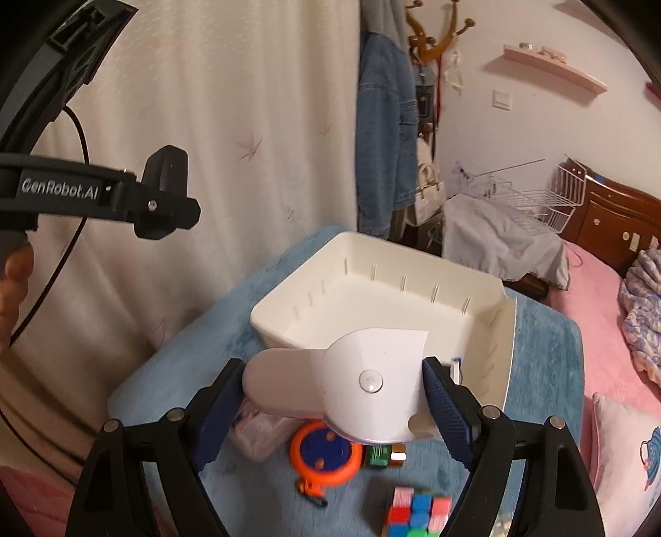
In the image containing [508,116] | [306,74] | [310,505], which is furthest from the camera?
[508,116]

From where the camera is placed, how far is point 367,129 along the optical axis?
23.84 inches

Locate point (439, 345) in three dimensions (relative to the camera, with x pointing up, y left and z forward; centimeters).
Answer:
(-8.2, -15.5, 34.8)

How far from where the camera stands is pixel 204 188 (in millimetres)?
368

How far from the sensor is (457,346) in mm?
344

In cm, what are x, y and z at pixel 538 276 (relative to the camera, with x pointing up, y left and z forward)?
(5.0, -72.0, 68.9)

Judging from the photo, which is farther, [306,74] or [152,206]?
[306,74]

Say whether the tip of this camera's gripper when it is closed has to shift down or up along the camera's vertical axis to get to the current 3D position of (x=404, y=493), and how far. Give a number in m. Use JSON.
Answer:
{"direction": "down", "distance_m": 0.143}

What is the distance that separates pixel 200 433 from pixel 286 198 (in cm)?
60.0

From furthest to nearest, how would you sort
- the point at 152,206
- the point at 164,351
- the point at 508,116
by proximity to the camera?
the point at 508,116 > the point at 164,351 > the point at 152,206

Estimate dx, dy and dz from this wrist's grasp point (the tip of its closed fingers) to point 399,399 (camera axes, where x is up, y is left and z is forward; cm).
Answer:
(-0.9, -2.6, -3.3)

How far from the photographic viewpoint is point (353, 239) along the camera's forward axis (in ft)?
1.445

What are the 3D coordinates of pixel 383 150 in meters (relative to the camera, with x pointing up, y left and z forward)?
(0.410, -0.142, 0.655)

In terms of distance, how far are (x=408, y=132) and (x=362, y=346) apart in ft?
2.524

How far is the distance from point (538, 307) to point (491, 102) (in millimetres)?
972

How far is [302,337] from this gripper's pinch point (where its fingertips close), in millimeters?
255

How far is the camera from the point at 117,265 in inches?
11.39

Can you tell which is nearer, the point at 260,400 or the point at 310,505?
the point at 260,400

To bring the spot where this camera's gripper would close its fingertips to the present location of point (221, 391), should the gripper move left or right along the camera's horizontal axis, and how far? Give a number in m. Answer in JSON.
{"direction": "left", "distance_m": 0.043}

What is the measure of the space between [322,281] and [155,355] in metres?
0.327

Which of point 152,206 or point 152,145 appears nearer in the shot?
point 152,206

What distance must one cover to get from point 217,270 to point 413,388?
1.419 feet

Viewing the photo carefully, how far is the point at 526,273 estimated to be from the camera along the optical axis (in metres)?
0.694

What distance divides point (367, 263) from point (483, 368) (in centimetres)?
26.5

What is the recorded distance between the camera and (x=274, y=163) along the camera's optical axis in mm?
445

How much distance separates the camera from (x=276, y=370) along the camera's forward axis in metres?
0.103

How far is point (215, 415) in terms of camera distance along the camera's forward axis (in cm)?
7.6
